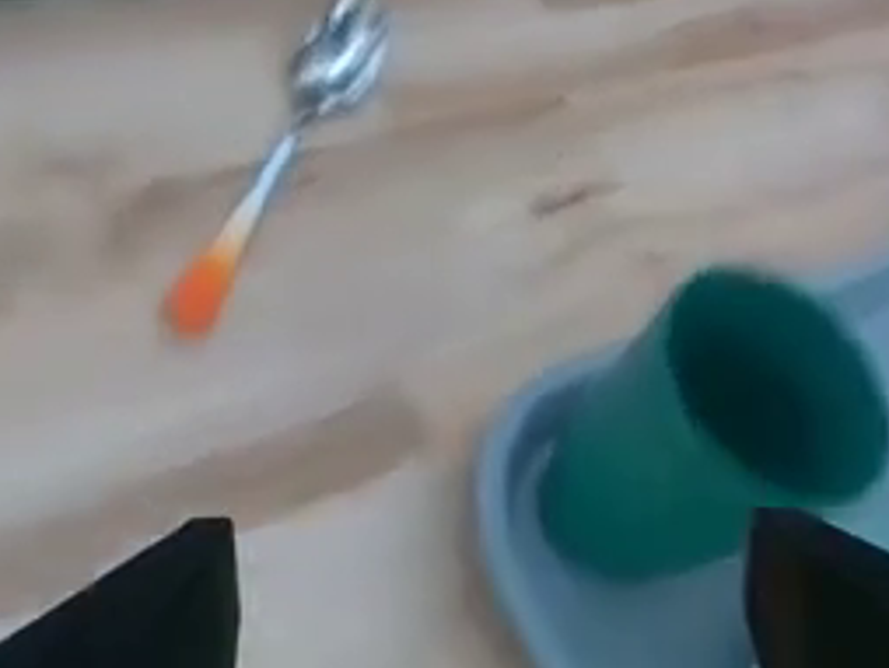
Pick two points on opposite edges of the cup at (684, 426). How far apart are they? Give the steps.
Actual size ≈ 11.3 cm
Edges: (535, 494), (861, 347)
Size in pixels = √((861 − 535)² + (494 − 347)²) = 358 px
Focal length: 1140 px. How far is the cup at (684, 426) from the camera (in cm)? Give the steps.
Distance from the camera = focal length × actual size ÷ size in pixels = 1140 × 11.3 ÷ 358 = 36.0 cm
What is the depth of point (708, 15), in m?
0.58
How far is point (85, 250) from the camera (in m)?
0.39
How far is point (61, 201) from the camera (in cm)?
39.4
